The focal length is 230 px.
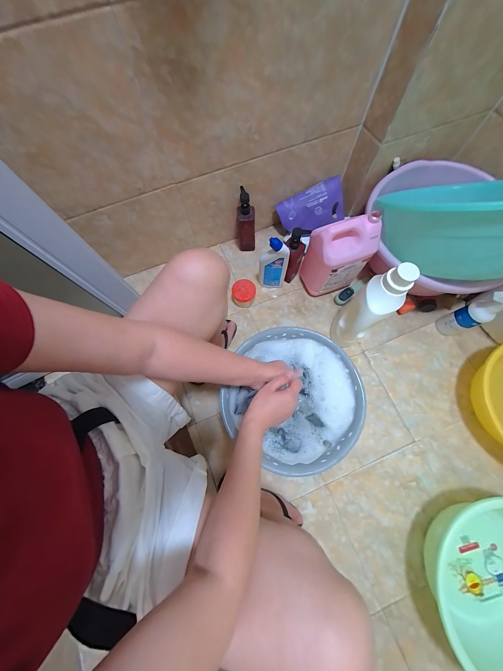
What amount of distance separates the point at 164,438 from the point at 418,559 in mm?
682

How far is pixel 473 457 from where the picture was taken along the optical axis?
0.601 metres

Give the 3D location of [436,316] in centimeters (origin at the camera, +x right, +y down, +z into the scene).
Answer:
(56.7, -5.7, 70.3)

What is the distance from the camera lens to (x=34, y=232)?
32.8cm

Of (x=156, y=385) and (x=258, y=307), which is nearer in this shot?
(x=156, y=385)

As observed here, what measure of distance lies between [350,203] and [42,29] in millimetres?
717

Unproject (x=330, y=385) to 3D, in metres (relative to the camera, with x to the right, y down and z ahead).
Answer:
(0.169, 0.106, 0.490)

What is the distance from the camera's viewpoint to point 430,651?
51.2 cm

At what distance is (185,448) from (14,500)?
16.91 inches

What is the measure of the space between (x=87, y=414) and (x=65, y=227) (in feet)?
0.930

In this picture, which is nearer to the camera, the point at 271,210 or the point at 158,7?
the point at 158,7

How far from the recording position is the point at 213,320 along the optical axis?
1.276 feet

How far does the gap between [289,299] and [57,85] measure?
0.619m

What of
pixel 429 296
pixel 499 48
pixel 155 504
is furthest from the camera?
pixel 429 296

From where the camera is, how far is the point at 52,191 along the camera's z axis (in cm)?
41.0

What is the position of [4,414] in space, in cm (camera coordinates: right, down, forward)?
(-19.1, 6.1, 17.7)

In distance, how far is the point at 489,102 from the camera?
53.3cm

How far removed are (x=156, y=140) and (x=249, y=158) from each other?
0.213 metres

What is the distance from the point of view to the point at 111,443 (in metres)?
0.308

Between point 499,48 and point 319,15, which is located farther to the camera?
point 499,48

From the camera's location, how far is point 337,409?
0.474 m

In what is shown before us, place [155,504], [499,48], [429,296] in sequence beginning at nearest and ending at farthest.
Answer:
[155,504]
[499,48]
[429,296]

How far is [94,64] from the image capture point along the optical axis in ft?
0.877
